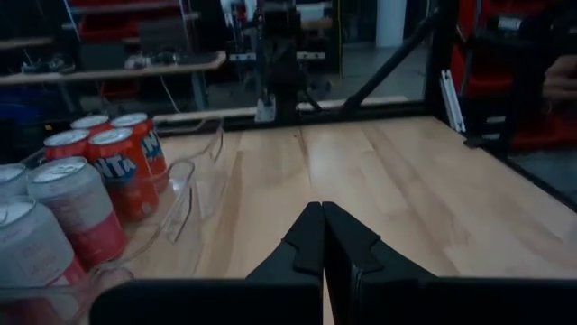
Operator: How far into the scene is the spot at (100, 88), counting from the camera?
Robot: The camera is separated from the spot at (100, 88) by 290.1 cm.
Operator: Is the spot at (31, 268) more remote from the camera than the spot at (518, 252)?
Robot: no
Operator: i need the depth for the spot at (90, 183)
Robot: The distance between the lens and the spot at (90, 183) is 32.5 cm.
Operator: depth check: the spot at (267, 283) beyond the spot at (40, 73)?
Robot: no
